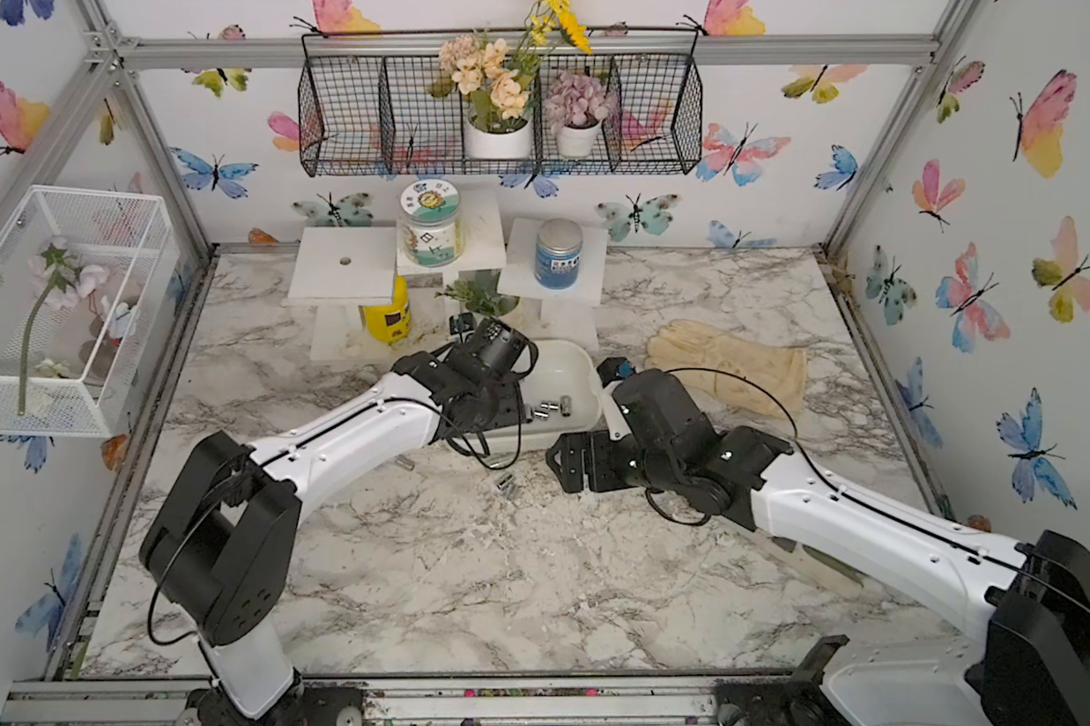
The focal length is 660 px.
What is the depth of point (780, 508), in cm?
55.0
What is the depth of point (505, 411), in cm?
80.3
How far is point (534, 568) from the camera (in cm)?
87.1
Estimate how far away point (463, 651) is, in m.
0.808
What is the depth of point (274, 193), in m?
1.188
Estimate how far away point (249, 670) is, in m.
0.577
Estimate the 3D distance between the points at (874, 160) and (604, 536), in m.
0.770
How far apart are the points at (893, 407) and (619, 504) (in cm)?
50.9
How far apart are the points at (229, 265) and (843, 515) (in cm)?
105.3
